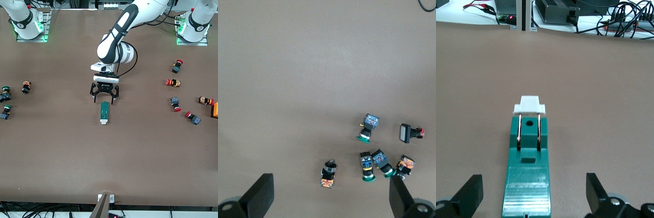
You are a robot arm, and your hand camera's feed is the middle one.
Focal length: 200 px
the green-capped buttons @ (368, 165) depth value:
21.5 inches
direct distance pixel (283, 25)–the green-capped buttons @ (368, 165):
17.8 inches
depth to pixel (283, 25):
21.7 inches
